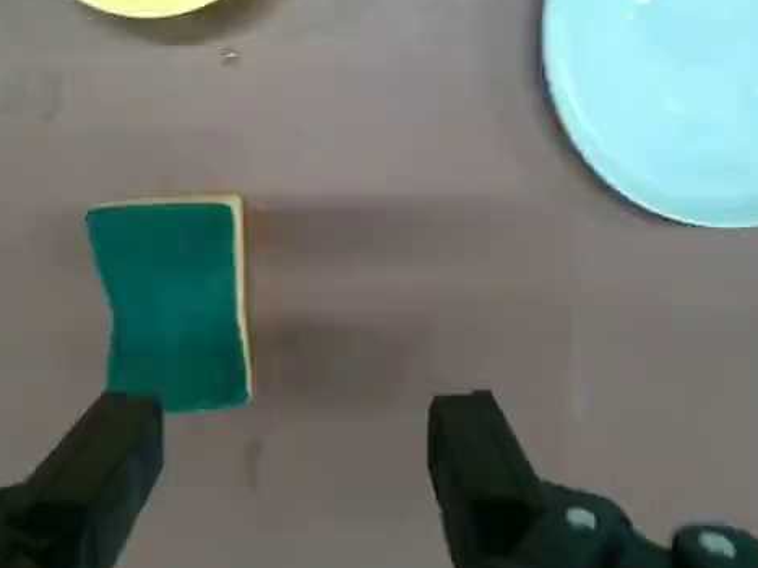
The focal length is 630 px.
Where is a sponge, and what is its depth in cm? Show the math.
Pixel: (169, 253)
Edges: (164, 199), (174, 411)
Size in pixels = sqrt((174 - 164)^2 + (411 - 199)^2) = 212 px
Real size ≈ 10.0 cm
Distance from the camera = focal length * real size / size in pixels = 630 * 10.0 / 212 = 29.7 cm
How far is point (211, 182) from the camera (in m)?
0.310
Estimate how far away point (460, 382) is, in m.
0.325
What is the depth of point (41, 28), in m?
0.299
